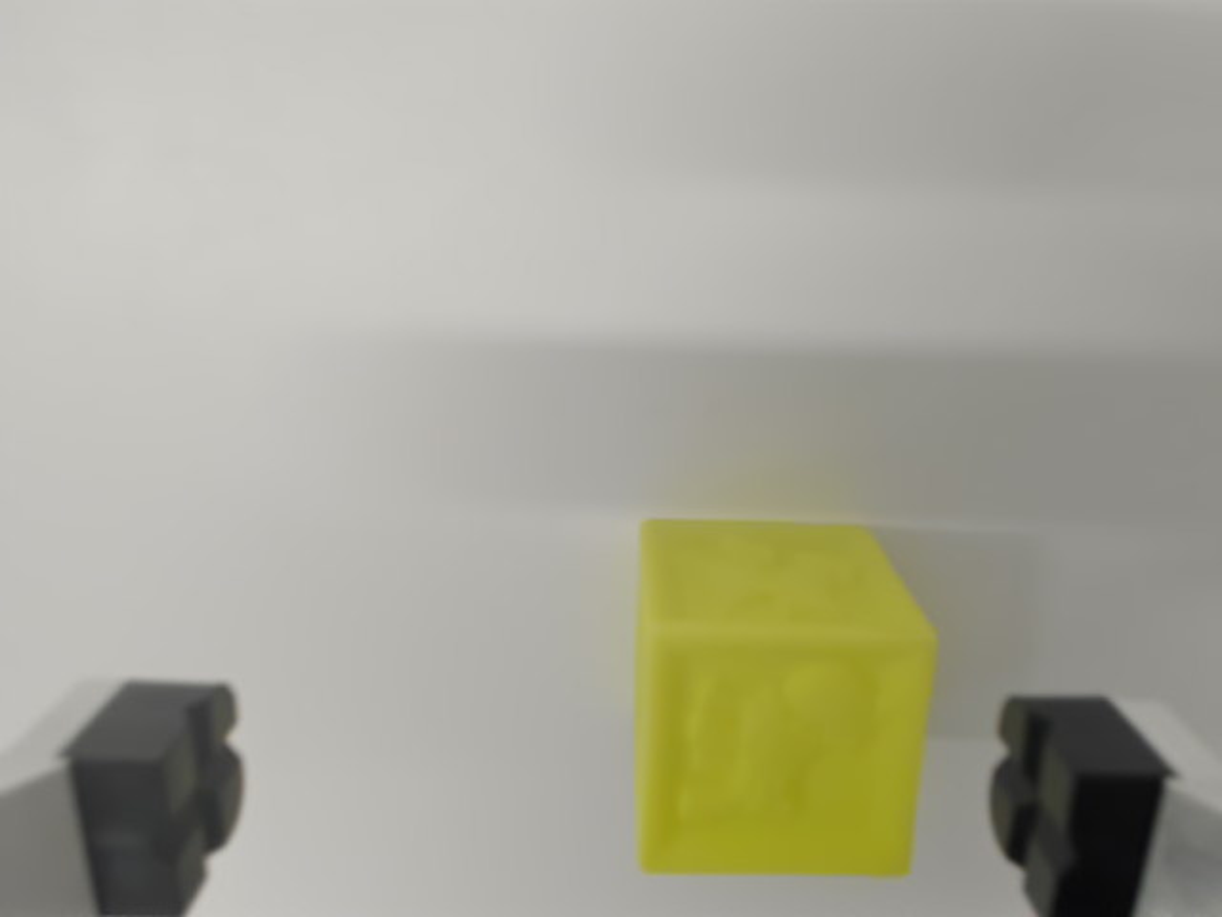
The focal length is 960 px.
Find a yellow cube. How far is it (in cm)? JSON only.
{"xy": [787, 650], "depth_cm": 17.5}
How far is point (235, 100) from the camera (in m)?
0.199
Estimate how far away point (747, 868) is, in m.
0.187
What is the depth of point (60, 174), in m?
0.203
